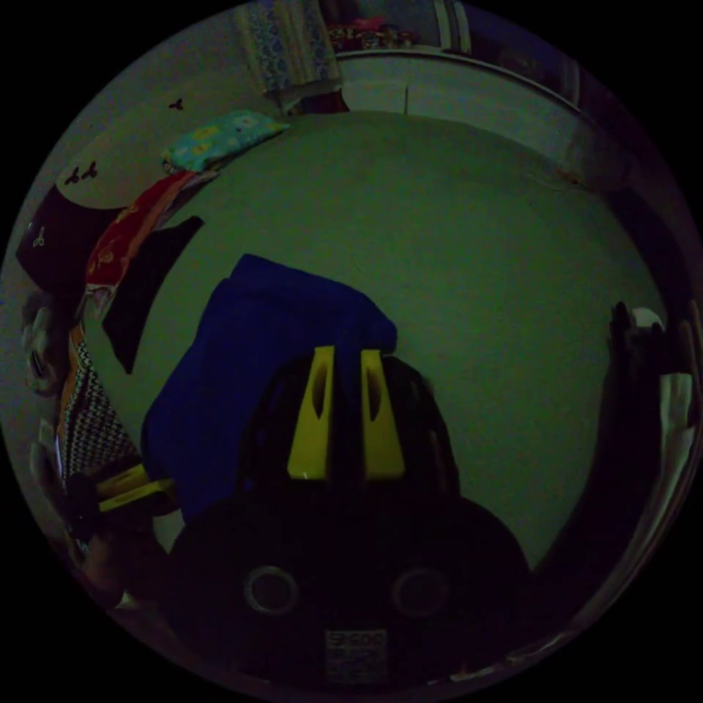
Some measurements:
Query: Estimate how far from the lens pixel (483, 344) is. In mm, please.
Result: 178mm from the camera.
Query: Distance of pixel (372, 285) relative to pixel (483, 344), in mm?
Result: Straight line: 131mm.
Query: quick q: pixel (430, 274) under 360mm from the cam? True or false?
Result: true
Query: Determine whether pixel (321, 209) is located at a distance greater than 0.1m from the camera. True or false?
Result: true
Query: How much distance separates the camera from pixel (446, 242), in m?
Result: Roughly 0.226m from the viewpoint.
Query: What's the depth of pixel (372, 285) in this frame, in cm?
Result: Maybe 21.5cm.
